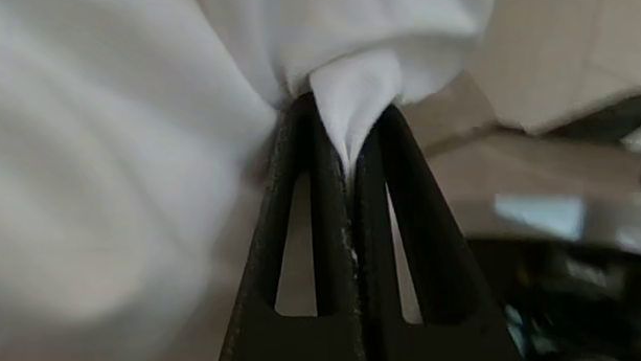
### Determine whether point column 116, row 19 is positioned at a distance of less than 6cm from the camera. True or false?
false

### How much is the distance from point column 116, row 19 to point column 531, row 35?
75.5cm

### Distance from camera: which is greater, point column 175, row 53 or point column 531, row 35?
point column 531, row 35

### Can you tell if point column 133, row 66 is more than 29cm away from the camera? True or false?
false

